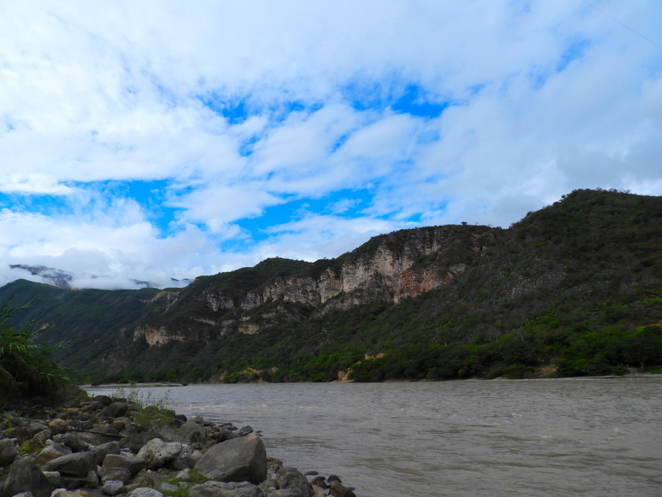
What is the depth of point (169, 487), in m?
6.527
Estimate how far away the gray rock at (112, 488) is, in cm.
635.9
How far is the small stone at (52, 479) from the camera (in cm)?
603.1
